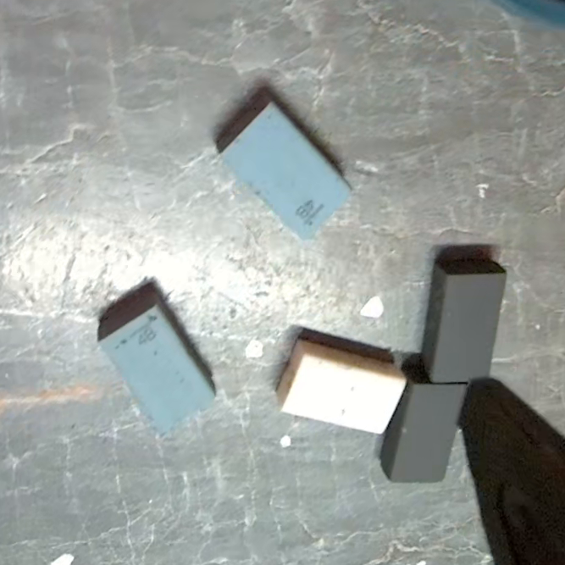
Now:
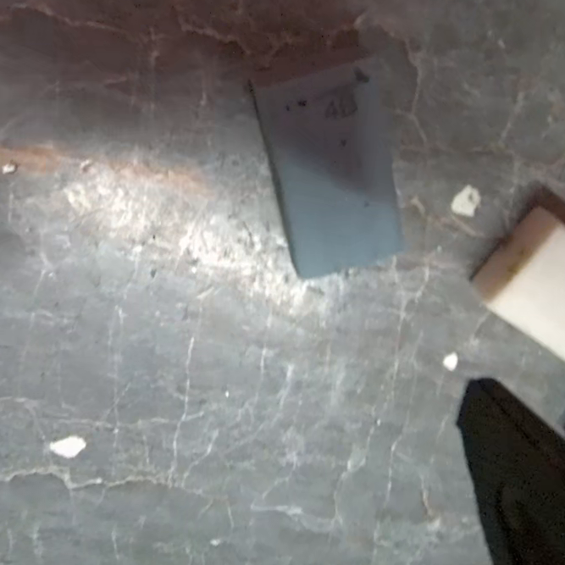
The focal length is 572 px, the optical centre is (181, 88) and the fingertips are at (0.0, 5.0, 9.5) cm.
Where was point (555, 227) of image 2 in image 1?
[304, 354]
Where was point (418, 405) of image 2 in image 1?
[275, 472]
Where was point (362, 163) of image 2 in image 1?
[171, 359]
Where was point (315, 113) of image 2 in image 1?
[133, 343]
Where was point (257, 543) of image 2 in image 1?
out of view
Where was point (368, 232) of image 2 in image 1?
[191, 393]
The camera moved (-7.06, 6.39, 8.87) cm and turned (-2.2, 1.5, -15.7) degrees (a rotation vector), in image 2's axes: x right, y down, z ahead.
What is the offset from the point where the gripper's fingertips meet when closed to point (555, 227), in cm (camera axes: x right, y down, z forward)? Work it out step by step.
In image 1: (304, 354)
Lens distortion: small
Corrected for the turn = (304, 354) rotated by (2.2, -1.5, 15.7) degrees = (215, 348)
Shift in x = 215 - 555 = -340 px
Pixels from centre = 215 - 181 = 34 px
Depth = (focal length * move right - pixels from centre * move ahead) / shift = (572 * (-7.06) - 34 * 8.87) / (-340) = (-4038.32 - 301.58) / (-340) = -4339.9 / (-340) = 12.8 cm
Right of the camera ≈ 8.4 cm
Down from the camera ≈ 2.9 cm
From the fingertips = (right, down, depth) - fingertips = (8.4, 2.9, 12.8) - (0.0, 5.0, 9.5) = (8.4, -2.1, 3.3) cm
Between the fingers? no
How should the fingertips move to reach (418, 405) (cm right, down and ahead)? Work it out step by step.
In image 1: (275, 472)
Lens distortion: small
Corrected for the turn = (275, 472) rotated by (2.2, -1.5, 15.7) degrees = (156, 449)
Shift in x = 156 - 418 = -262 px
Pixels from centre = 156 - 181 = -25 px
Depth = (focal length * move right - pixels from centre * move ahead) / shift = (572 * (-7.06) - (-25) * 8.87) / (-262) = (-4038.32 - (-221.75)) / (-262) = -3816.57 / (-262) = 14.6 cm
Right of the camera ≈ 6.0 cm
Down from the camera ≈ 7.6 cm
From the fingertips = (right, down, depth) - fingertips = (6.0, 7.6, 14.6) - (0.0, 5.0, 9.5) = (6.0, 2.6, 5.1) cm
Between the fingers? no
